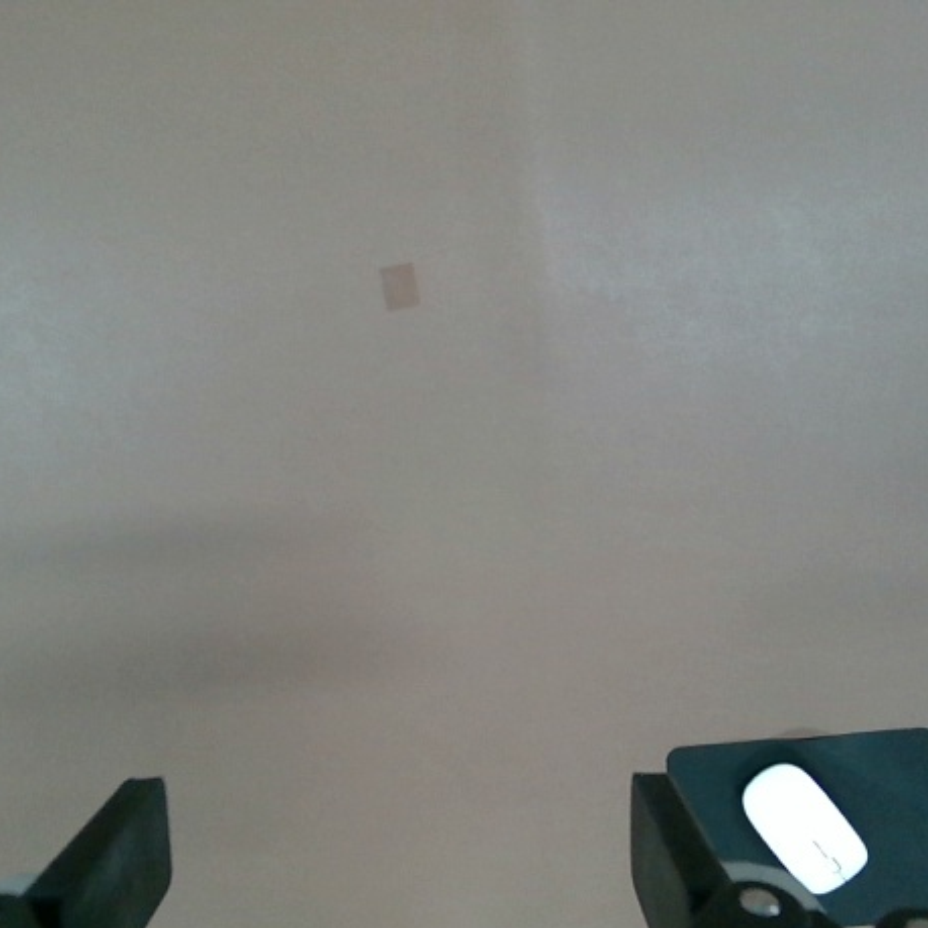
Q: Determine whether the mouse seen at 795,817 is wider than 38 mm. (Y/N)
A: Y
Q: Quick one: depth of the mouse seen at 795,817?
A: Estimated at 57.9 cm.
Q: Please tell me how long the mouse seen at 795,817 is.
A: Approximately 10.8 cm.
